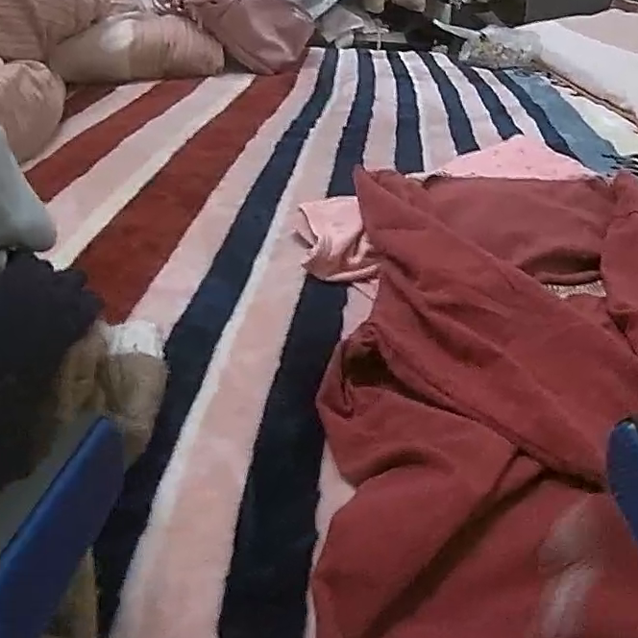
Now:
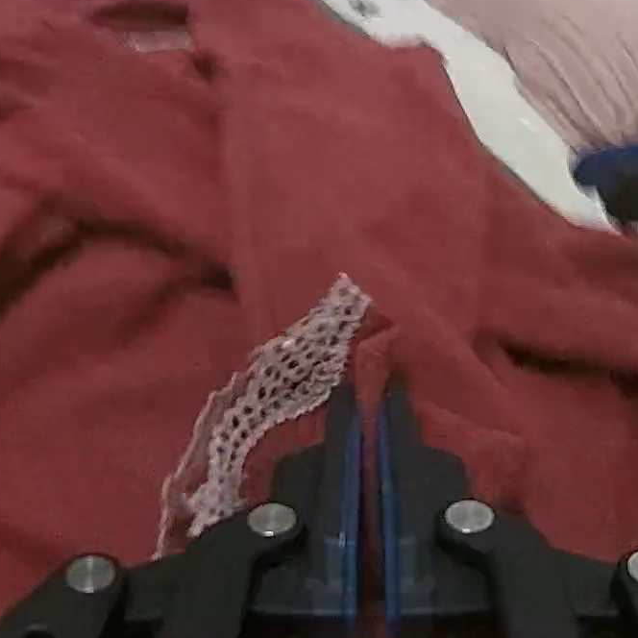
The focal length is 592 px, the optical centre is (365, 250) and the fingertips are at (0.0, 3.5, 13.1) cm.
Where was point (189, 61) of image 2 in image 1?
[607, 314]
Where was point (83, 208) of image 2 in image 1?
[550, 455]
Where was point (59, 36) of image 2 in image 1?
[516, 292]
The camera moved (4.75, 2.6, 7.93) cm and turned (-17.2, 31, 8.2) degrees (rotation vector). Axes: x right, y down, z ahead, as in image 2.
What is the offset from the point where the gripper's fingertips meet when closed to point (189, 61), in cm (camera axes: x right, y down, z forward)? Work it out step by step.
Match in image 1: (607, 314)
Lens distortion: too large to triangulate
Depth by eye ≈ 31.0 cm
Right of the camera ≈ -9.9 cm
Down from the camera ≈ -10.6 cm
From the fingertips = (right, down, depth) - fingertips = (-9.9, -10.6, 31.0) - (0.0, 3.5, 13.1) = (-9.9, -14.1, 17.9) cm
Between the fingers? no
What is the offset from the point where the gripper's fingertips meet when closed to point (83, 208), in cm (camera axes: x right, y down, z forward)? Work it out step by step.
Match in image 1: (550, 455)
Lens distortion: too large to triangulate
Depth by eye ≈ 19.7 cm
Right of the camera ≈ -10.3 cm
Down from the camera ≈ -1.5 cm
From the fingertips = (right, down, depth) - fingertips = (-10.3, -1.5, 19.7) - (0.0, 3.5, 13.1) = (-10.3, -5.0, 6.6) cm
Between the fingers? no
